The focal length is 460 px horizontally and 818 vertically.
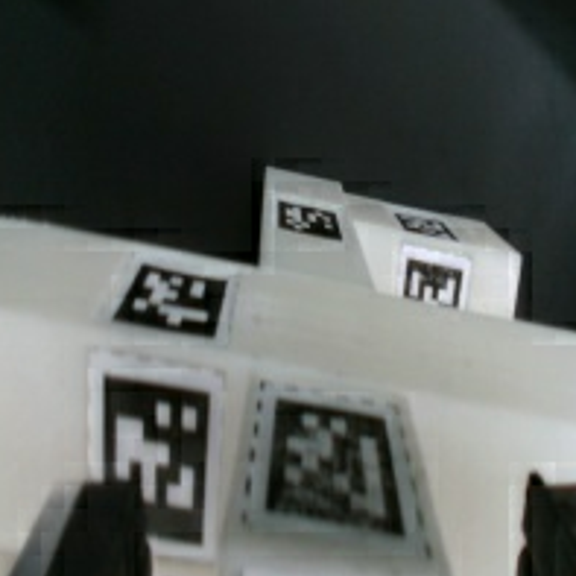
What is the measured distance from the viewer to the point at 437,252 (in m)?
0.16

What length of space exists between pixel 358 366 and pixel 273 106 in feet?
0.32

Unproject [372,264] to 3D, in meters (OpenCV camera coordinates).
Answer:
(0.031, -0.005, 0.165)

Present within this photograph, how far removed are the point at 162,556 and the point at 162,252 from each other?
40 mm

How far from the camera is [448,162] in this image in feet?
0.59

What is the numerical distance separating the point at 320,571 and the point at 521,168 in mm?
157

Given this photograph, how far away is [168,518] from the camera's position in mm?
96

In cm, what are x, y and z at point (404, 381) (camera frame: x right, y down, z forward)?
(2.4, 1.1, 9.3)

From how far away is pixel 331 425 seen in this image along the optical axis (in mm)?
81

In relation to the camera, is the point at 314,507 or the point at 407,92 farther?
the point at 407,92

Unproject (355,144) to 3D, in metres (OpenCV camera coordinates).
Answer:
(0.026, -0.032, 0.179)

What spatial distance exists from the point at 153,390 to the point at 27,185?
0.395ft

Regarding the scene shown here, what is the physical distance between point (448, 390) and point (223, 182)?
0.11 meters

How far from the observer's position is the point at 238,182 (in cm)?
18.1

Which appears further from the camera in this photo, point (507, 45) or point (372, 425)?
point (507, 45)

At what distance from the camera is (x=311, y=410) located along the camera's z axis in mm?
83

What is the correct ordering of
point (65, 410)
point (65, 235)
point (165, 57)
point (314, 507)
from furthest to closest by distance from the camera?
1. point (165, 57)
2. point (65, 235)
3. point (65, 410)
4. point (314, 507)

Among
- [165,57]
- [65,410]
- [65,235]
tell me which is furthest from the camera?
[165,57]

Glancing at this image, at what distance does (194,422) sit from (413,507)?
0.144 feet

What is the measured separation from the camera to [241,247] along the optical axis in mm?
186

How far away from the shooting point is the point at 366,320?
10.7cm

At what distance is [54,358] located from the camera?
89 mm
